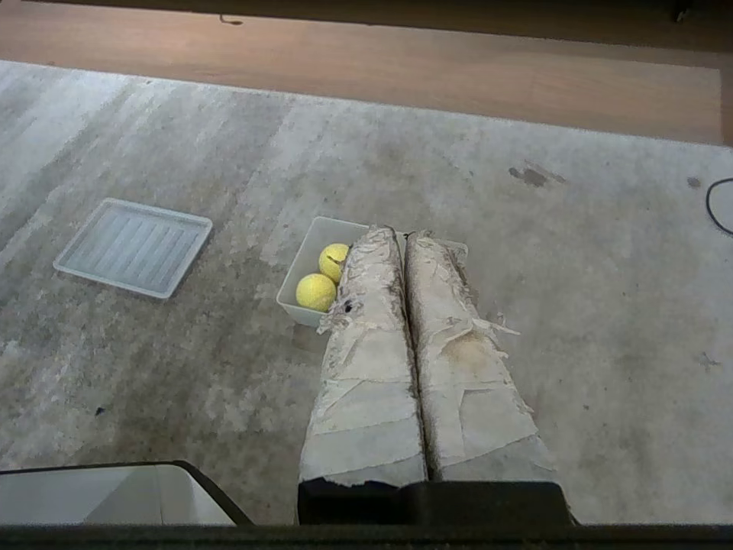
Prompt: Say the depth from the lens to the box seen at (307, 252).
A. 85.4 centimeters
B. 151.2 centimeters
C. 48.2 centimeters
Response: A. 85.4 centimeters

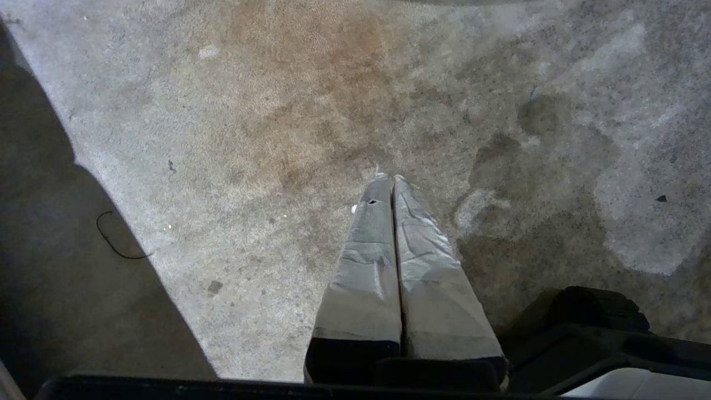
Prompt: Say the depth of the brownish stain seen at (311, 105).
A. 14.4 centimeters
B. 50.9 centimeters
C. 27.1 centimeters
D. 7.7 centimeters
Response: B. 50.9 centimeters

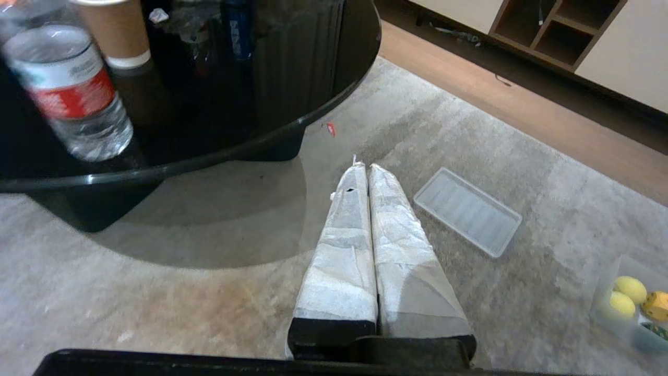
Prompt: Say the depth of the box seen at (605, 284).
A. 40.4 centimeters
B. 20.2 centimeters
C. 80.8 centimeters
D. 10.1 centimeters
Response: C. 80.8 centimeters

